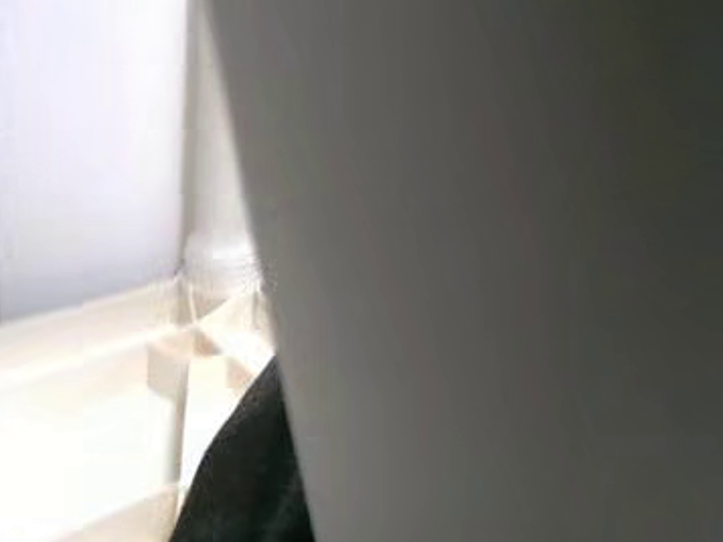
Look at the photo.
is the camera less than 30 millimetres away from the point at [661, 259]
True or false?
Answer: False
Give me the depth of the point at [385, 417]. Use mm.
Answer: 56
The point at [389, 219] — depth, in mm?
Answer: 48
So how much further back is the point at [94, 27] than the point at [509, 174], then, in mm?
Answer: 391
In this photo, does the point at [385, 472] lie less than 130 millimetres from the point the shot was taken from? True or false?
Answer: True
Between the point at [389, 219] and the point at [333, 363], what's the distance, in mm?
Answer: 13
